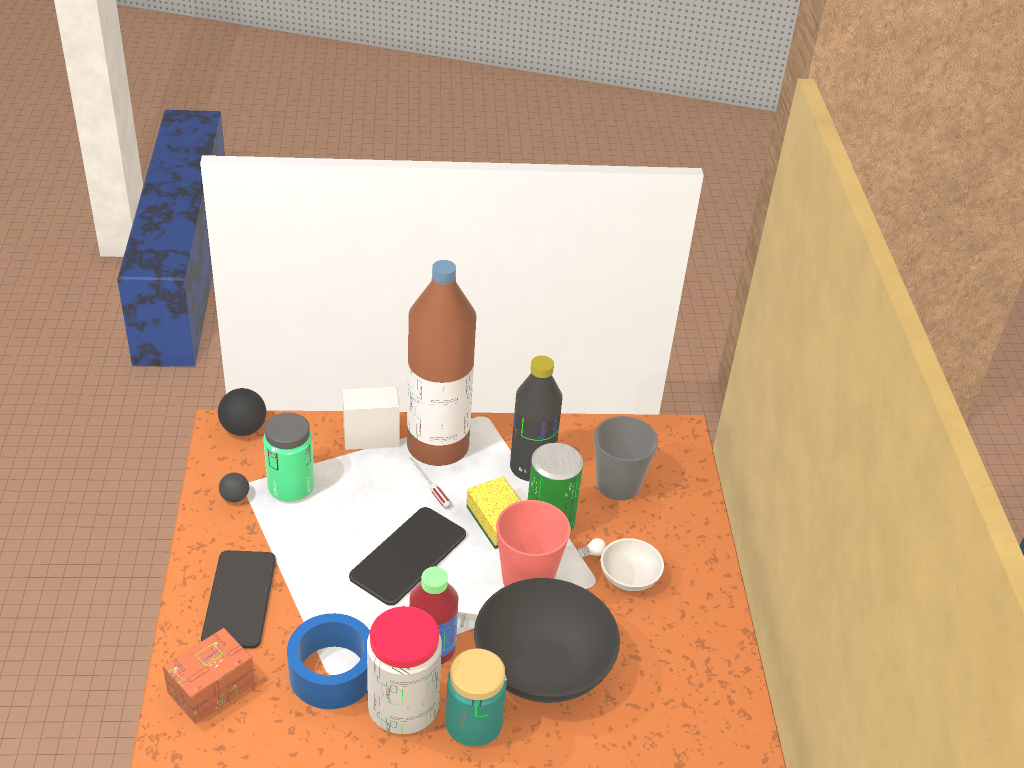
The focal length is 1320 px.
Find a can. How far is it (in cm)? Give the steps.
Location: (557, 478)
Opposite edges: (529, 482), (579, 489)
Size in the image = sqrt((579 - 529)^2 + (489 - 482)^2) = 50 px
Physical size ≈ 6.4 cm
Distance = focal length * physical size / size in the image = 1320 * 6.4 / 50 = 169.0 cm
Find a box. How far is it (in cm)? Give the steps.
Location: (371, 418)
Opposite edges: (370, 388), (373, 447)
Size in the image = sqrt((373 - 370)^2 + (447 - 388)^2) = 59 px
Physical size ≈ 8.5 cm
Distance = focal length * physical size / size in the image = 1320 * 8.5 / 59 = 190.2 cm
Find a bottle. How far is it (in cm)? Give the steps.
Location: (440, 370)
Opposite edges: (408, 362), (473, 363)
Size in the image = sqrt((473 - 408)^2 + (363 - 362)^2) = 65 px
Physical size ≈ 8.5 cm
Distance = focal length * physical size / size in the image = 1320 * 8.5 / 65 = 172.6 cm
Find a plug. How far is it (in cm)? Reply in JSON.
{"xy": [469, 607], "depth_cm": 163.8}
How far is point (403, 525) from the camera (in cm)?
174.0
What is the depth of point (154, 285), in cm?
276.0
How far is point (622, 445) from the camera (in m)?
1.83
